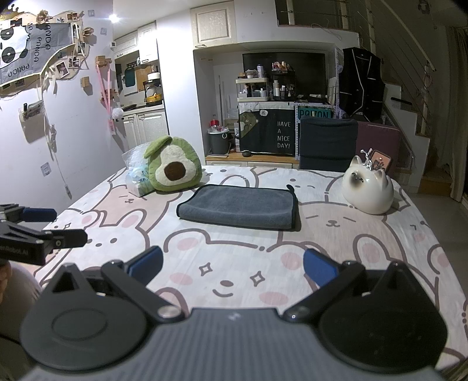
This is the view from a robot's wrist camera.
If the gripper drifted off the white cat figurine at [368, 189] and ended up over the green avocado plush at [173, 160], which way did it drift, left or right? Left.
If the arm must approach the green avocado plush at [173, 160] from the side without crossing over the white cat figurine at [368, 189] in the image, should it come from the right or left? Left.
